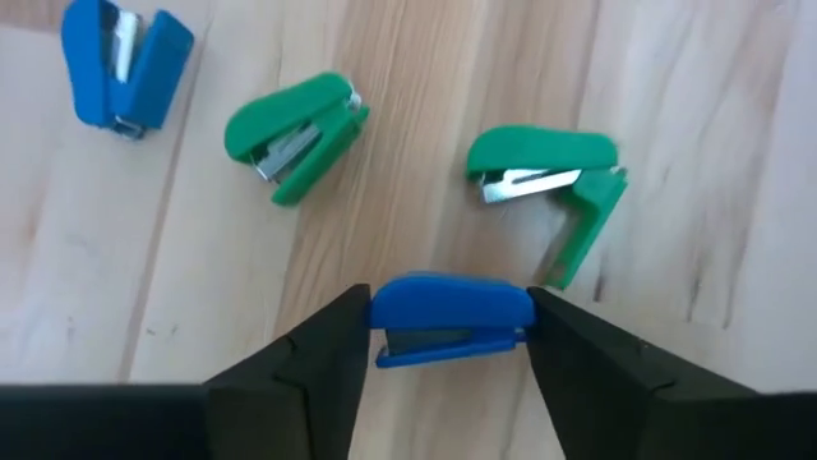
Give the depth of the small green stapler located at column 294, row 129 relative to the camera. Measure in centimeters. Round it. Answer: 12 centimeters.
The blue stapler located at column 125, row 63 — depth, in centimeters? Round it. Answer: 12 centimeters.
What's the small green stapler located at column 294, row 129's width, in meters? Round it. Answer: 0.04 meters.
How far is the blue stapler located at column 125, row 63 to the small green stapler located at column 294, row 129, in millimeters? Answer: 56 millimeters.
